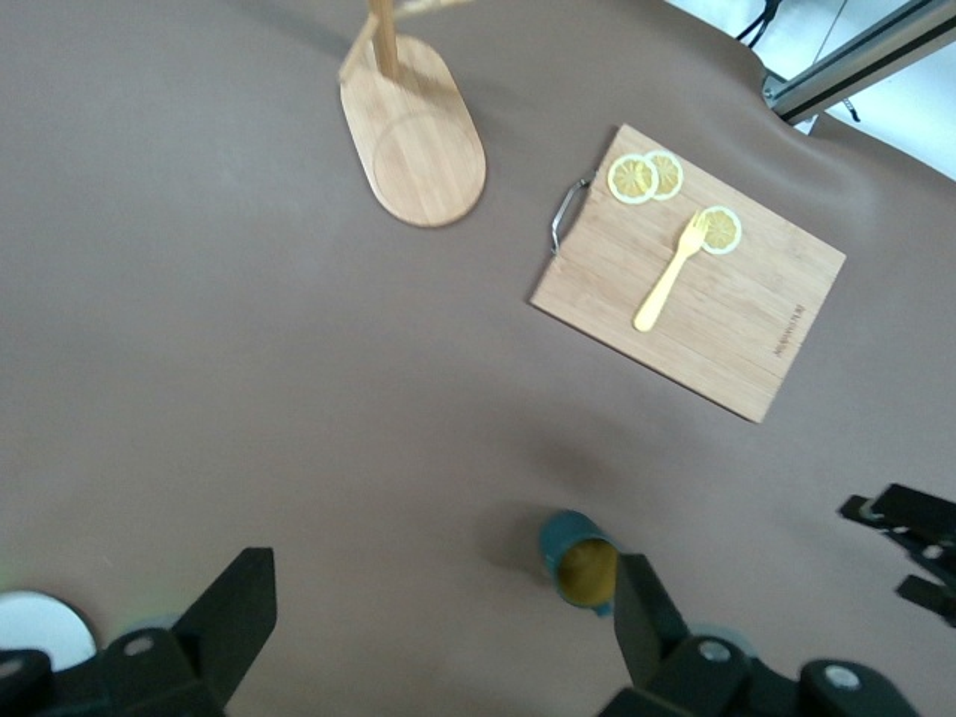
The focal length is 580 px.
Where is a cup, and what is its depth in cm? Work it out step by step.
Pixel: (578, 553)
Endpoints: (573, 604), (581, 513)
Apparent size = √((581 − 573)² + (604 − 513)²) = 91 px
Physical size ≈ 10.2 cm
Distance from the camera = focal length × physical size / apparent size = 580 × 10.2 / 91 = 65.0 cm
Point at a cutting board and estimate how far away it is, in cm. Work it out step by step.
Pixel: (738, 314)
Endpoints: (578, 214), (805, 336)
Apparent size = √((805 − 578)² + (336 − 214)²) = 258 px
Physical size ≈ 32.8 cm
Distance from the camera = focal length × physical size / apparent size = 580 × 32.8 / 258 = 73.7 cm
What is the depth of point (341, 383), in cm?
68.1
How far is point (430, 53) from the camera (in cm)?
65.5
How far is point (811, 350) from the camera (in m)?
0.739
